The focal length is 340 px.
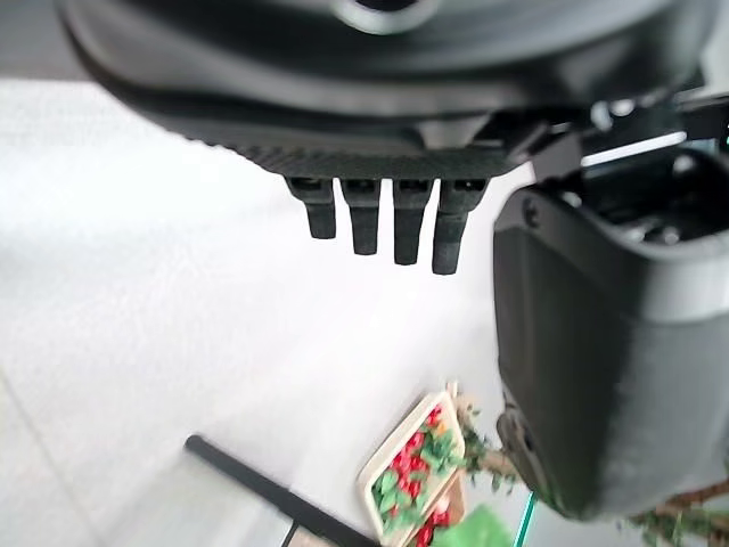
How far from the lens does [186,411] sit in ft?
1.918

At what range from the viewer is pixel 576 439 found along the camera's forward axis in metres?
0.083

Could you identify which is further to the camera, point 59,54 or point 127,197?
point 127,197

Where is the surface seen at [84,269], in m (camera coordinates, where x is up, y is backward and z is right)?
(0.021, -0.472, -0.408)

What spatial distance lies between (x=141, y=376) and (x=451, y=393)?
110.4 cm

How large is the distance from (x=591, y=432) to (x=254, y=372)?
69.1cm

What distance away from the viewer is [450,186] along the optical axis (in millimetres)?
93

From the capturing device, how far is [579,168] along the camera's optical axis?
6.3 cm

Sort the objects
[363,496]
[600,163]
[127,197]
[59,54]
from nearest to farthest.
[600,163] → [59,54] → [127,197] → [363,496]

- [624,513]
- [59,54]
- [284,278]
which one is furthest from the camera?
[284,278]

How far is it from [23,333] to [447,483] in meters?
1.197

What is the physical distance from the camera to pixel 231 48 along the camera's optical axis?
1.79 inches

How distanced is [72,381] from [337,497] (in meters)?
0.664

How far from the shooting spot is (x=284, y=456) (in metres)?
0.749

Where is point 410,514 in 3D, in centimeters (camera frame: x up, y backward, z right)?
(-70.0, -105.6, 8.3)

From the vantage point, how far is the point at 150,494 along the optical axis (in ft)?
1.790

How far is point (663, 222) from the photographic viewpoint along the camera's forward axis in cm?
6.3

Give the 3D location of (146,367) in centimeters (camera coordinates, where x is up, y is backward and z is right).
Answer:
(-12.8, -53.6, -36.7)

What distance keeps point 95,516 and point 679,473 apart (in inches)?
27.33

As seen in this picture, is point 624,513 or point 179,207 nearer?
point 624,513

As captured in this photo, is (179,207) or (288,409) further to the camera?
(288,409)

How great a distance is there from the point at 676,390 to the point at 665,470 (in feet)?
0.085

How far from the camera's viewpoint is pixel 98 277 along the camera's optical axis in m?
0.484
